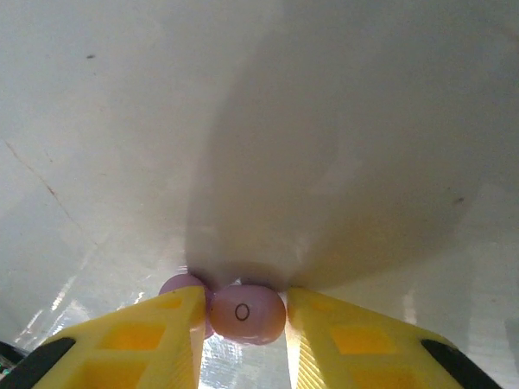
Estimate the distance from the fingertips to the tiny pink rounded plastic earbud at (x=247, y=313). 7 mm
